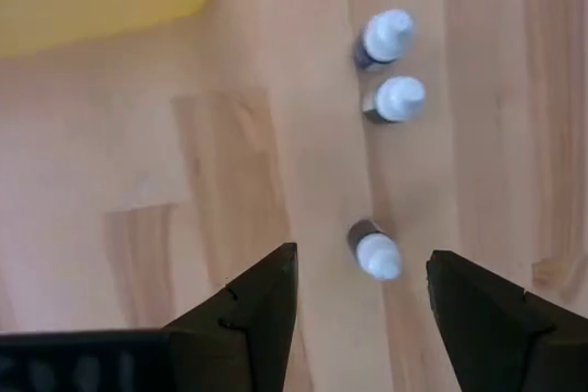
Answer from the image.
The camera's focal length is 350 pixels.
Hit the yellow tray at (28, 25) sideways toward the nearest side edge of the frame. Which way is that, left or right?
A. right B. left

B.

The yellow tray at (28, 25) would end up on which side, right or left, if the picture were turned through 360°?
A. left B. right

A.

